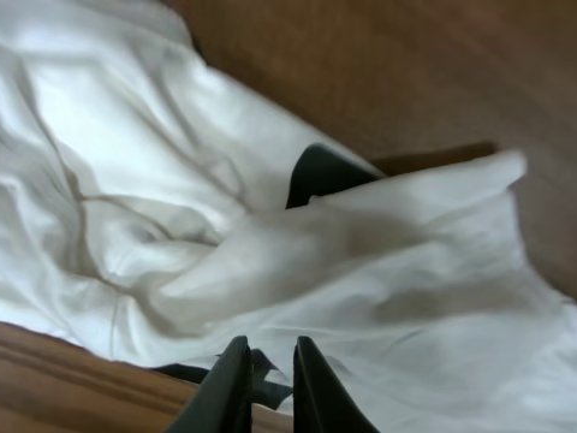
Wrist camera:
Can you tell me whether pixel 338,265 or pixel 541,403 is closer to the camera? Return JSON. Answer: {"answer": "pixel 338,265"}
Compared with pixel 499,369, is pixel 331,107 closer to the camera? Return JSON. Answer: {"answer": true}
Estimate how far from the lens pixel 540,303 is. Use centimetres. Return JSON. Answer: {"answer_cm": 23.4}
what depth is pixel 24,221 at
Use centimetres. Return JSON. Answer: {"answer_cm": 15.0}
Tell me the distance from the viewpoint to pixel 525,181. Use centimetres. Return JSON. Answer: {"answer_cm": 21.2}
